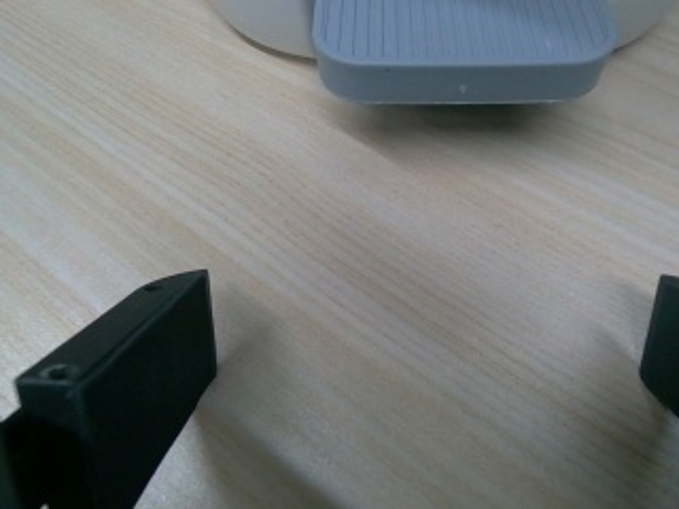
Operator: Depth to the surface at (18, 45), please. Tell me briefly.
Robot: I'd say 155 mm.
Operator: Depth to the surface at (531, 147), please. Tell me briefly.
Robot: I'd say 122 mm.
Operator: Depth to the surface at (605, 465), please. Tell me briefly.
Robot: I'd say 85 mm.
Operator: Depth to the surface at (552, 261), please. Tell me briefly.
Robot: I'd say 106 mm.
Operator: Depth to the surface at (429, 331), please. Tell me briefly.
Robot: I'd say 101 mm.
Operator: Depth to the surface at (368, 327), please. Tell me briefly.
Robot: I'd say 103 mm.
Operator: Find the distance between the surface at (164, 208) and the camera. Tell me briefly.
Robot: It's 122 mm away.
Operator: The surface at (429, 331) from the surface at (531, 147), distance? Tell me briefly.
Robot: That's roughly 61 mm.
